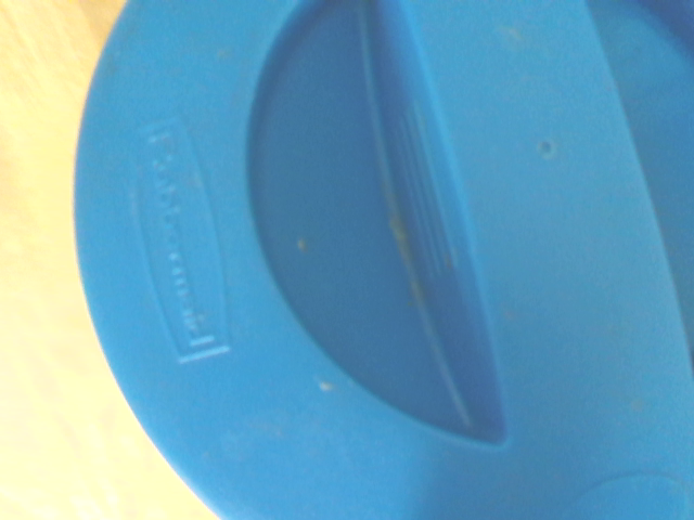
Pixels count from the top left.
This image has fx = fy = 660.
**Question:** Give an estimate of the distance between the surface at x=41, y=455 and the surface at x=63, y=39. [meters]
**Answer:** Roughly 0.261 meters.

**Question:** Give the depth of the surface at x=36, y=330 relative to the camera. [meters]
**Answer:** Roughly 0.377 meters.

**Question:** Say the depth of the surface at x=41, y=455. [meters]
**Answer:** Roughly 0.420 meters.

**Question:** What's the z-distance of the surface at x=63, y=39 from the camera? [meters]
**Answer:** Roughly 0.306 meters.

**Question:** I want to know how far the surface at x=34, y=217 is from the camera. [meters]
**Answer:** Roughly 0.345 meters.

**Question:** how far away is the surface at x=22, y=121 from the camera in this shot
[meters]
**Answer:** Roughly 0.320 meters.

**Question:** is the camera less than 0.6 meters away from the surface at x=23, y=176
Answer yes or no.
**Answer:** Yes.

